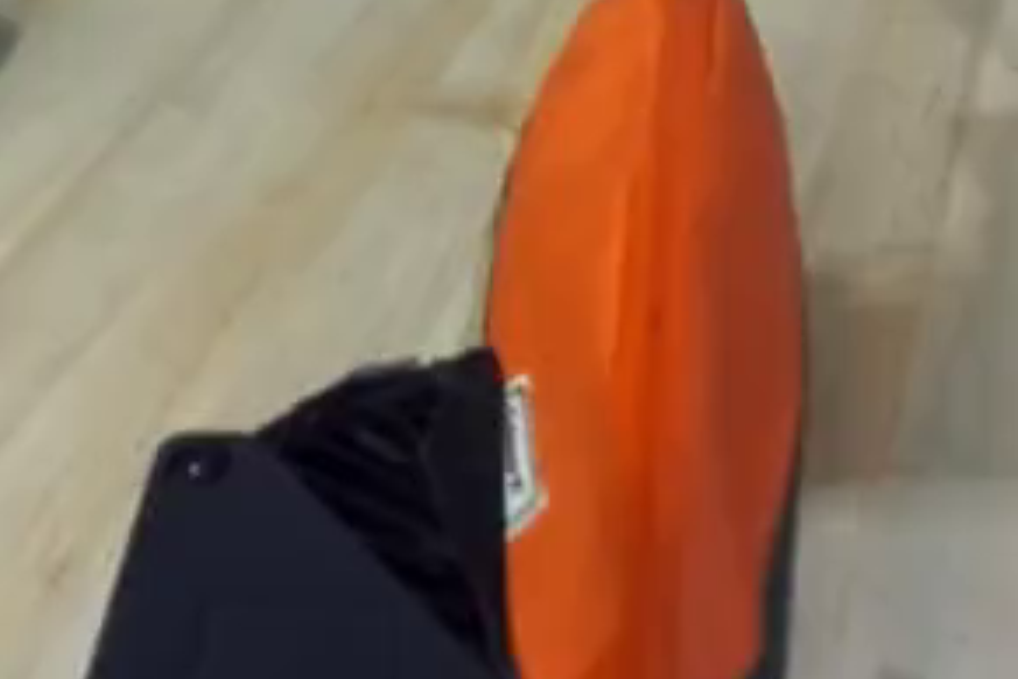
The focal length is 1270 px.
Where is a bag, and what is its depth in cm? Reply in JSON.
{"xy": [648, 435], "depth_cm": 24.8}
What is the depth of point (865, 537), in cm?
33.5
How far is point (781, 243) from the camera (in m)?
0.332
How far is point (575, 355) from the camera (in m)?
0.273
